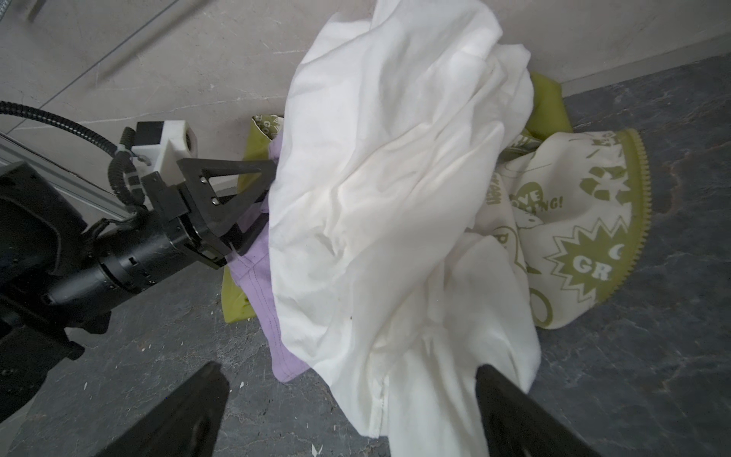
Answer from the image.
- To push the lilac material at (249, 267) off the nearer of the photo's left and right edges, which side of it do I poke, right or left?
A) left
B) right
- B
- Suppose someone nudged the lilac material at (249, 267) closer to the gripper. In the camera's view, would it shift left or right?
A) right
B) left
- A
